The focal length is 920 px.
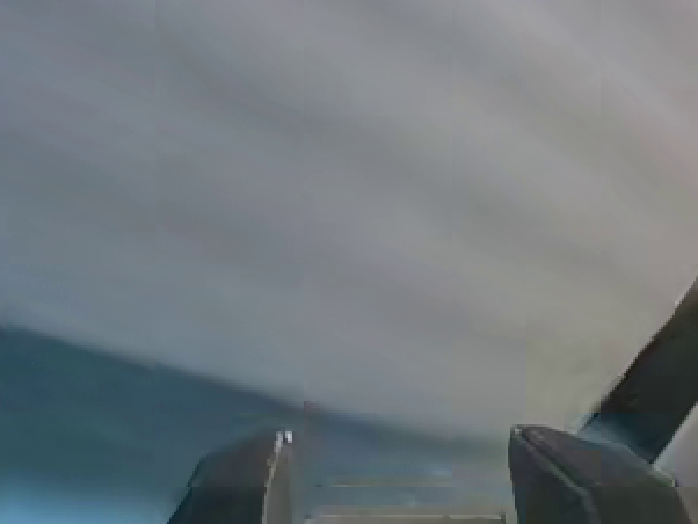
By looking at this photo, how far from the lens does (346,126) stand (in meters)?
0.590

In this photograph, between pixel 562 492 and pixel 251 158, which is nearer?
pixel 562 492

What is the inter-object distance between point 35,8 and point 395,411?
0.411 meters

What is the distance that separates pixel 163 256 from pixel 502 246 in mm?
271

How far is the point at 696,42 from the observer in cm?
69.2

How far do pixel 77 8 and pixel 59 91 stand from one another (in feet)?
0.146

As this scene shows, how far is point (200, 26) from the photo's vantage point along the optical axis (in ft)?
1.696

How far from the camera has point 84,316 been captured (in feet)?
1.844

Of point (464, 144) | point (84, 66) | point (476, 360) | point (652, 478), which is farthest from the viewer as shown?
point (476, 360)

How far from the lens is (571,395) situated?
852mm

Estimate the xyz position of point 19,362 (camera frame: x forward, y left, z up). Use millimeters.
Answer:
(528, 194, -59)

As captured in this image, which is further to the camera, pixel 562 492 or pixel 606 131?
pixel 606 131

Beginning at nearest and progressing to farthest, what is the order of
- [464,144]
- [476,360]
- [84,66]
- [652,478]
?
[652,478], [84,66], [464,144], [476,360]

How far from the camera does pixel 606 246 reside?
773 mm

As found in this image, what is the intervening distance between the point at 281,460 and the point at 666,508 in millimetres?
37

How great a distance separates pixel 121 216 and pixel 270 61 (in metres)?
0.126

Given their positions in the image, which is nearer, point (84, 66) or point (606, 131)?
point (84, 66)

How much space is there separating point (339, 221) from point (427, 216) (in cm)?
7.2

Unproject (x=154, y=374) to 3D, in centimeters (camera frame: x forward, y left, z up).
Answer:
(60.5, 13.0, -7.6)

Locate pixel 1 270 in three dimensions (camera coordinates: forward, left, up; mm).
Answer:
(522, 201, -5)

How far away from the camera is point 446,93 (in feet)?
2.008

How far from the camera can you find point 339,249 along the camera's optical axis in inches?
24.89

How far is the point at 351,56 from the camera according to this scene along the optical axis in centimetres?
56.7
